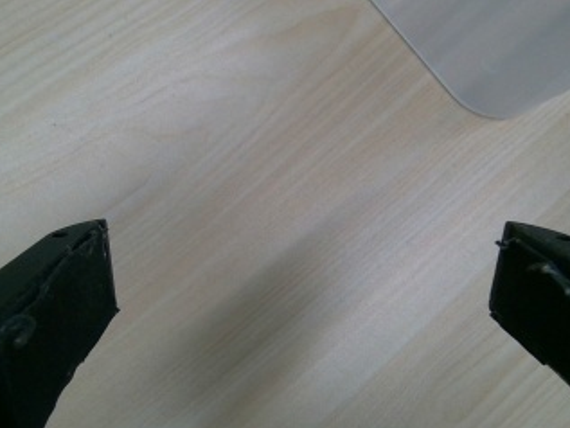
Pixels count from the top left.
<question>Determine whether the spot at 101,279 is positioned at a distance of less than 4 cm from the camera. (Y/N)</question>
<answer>N.</answer>
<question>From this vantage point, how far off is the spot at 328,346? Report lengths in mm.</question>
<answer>Its depth is about 165 mm.</answer>
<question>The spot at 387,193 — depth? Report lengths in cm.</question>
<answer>17.9 cm or so.</answer>
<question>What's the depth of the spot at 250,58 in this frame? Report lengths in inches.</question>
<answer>7.0 in.</answer>
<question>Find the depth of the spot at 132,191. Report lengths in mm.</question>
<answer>Estimated at 162 mm.</answer>
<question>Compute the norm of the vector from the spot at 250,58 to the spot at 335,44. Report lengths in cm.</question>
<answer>Around 4.1 cm.</answer>
